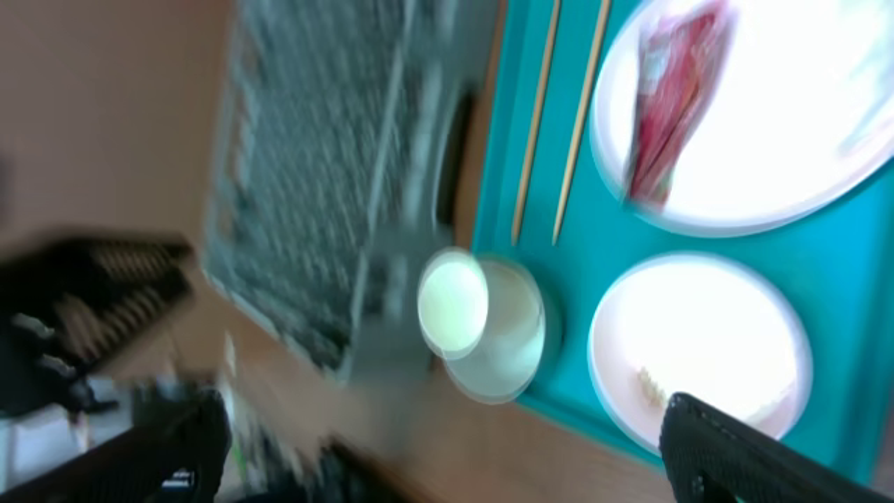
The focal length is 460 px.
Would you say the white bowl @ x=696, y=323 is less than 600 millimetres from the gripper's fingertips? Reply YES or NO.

YES.

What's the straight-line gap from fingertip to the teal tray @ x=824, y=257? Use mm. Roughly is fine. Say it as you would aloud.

Two hundred eighty-one millimetres.

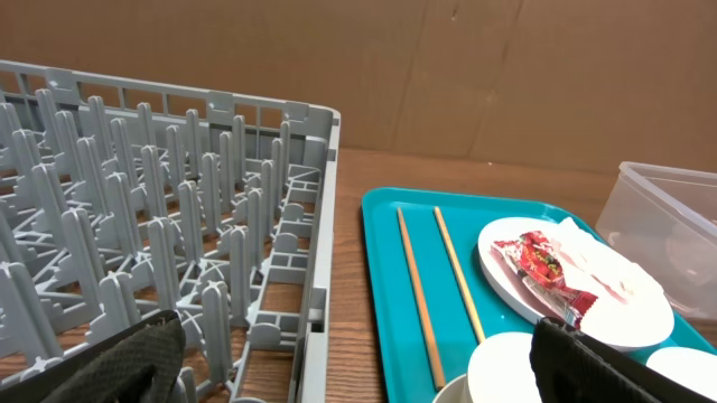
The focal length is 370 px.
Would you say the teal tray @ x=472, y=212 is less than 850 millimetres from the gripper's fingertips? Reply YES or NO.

YES.

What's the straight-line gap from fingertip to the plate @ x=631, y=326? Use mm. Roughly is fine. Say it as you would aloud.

Three hundred fifty-nine millimetres.

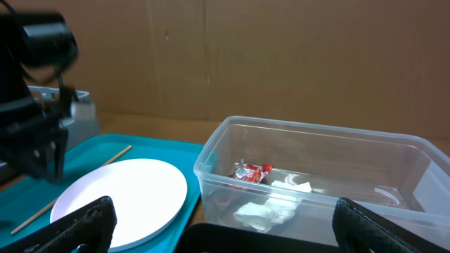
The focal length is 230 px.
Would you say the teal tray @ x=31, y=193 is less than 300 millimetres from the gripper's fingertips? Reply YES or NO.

NO.

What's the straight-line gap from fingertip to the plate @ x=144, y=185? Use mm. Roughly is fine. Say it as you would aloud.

Three hundred eighteen millimetres.

